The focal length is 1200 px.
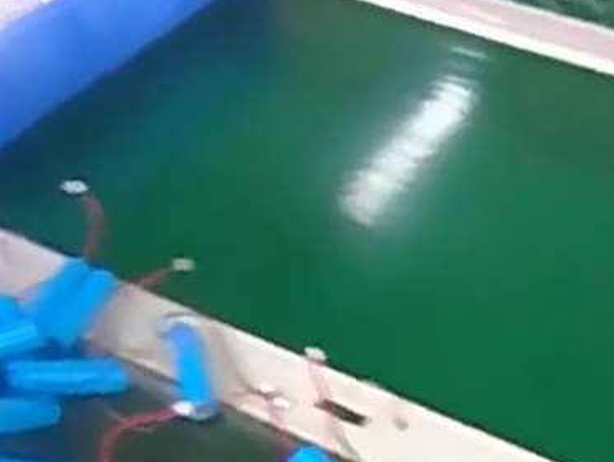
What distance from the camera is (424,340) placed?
809mm

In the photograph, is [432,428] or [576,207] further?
[576,207]

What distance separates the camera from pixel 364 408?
0.520 meters

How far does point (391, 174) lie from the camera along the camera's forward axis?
0.779m

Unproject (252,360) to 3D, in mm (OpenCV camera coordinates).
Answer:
(-25, 58, 538)

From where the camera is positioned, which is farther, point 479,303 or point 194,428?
point 479,303

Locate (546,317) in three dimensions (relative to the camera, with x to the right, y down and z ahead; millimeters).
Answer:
(159, 57, 795)

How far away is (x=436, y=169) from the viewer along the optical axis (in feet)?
2.560

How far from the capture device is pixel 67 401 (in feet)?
1.698

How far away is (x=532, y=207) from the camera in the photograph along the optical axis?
0.765 meters

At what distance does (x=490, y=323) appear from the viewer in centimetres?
80.3

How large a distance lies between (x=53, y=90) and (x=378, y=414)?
26.6cm

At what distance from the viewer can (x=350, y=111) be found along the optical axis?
0.785m

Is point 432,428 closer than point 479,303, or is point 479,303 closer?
point 432,428

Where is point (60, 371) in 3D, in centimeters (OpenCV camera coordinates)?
(-10.7, 6.1, 51.2)

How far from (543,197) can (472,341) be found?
0.370 ft

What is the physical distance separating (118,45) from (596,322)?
36.0cm

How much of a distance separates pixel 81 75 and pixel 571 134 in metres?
0.303

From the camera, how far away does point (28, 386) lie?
50.3 cm

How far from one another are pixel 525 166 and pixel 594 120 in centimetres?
5.0

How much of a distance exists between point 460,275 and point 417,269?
2.9cm
